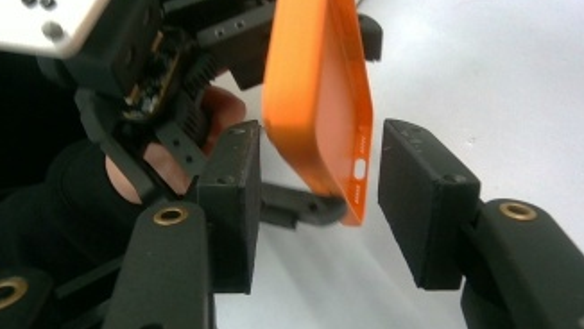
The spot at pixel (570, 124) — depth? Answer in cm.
Roughly 21.1 centimeters from the viewpoint.
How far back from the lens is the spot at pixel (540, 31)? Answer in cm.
I'd estimate 23.9 centimeters.
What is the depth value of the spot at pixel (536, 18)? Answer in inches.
9.6 inches from the camera.
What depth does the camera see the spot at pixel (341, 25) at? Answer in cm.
Around 16.9 centimeters.
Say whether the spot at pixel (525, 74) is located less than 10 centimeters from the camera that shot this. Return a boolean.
false
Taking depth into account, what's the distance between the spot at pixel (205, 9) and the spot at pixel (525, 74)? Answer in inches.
I'd say 7.6 inches.
